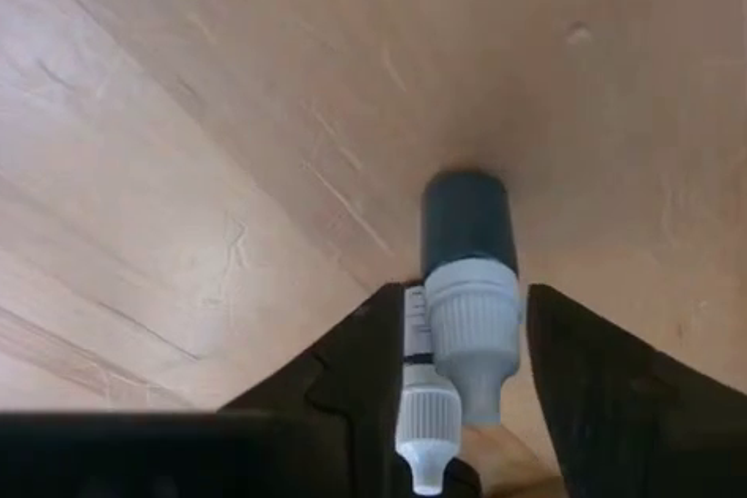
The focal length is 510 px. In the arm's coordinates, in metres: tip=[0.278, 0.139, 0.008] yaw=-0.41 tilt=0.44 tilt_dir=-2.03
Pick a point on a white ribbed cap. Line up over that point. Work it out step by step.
White ribbed cap: at (466, 286)
Spot straight below the gripper: (474, 315)
Error right in the image ≈ -0.003 m
Error up in the image ≈ 0.017 m
Image right, in the arm's axes = (cos(yaw), sin(yaw)) = (cos(-0.41), sin(-0.41)) = (0.917, -0.399)
Image up, in the arm's axes = (-sin(yaw), cos(yaw)) = (0.399, 0.917)
Move = error right × image right + error up × image up = -0.003 × (0.917, -0.399) + 0.017 × (0.399, 0.917) = (0.004, 0.017) m
Goal = tip + move = (0.278, 0.139) + (0.004, 0.017) = (0.282, 0.156) m
Distance to move = √(0.004² + 0.017²) = 0.017 m
Lined up before the move (within 0.02 m)? 0.017 < 0.02, so yes
